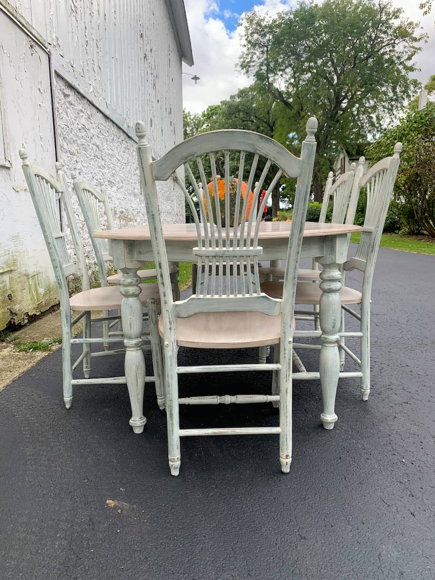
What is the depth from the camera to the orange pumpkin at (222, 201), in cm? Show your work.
Opposite edges: (223, 178), (223, 227)
Actual span across the view ≈ 27.7 cm
Span in the image = 227 − 178 = 49 px
Focal length ≈ 390 px
Distance from the camera = focal length × actual span / span in the image = 390 × 27.7 / 49 = 220.5 cm
